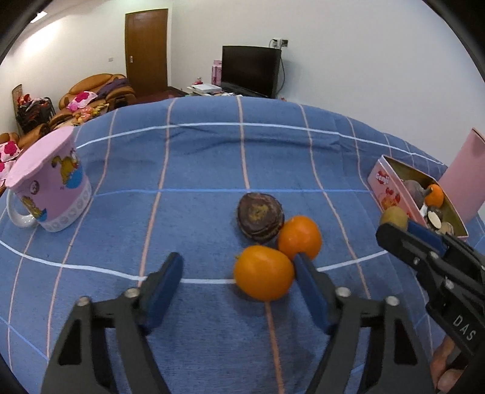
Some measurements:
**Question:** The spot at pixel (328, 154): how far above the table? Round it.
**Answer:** ~2 cm

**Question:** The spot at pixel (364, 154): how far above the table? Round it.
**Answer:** ~3 cm

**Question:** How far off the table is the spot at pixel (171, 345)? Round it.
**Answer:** ~0 cm

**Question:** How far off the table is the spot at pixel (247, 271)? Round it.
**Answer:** ~3 cm

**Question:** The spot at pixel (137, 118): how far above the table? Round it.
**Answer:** ~4 cm

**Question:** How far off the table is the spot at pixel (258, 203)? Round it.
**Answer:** ~2 cm

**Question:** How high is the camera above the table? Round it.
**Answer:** ~13 cm

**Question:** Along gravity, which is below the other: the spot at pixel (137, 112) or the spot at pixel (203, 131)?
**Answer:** the spot at pixel (203, 131)

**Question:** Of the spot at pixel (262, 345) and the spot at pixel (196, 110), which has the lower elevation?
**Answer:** the spot at pixel (262, 345)

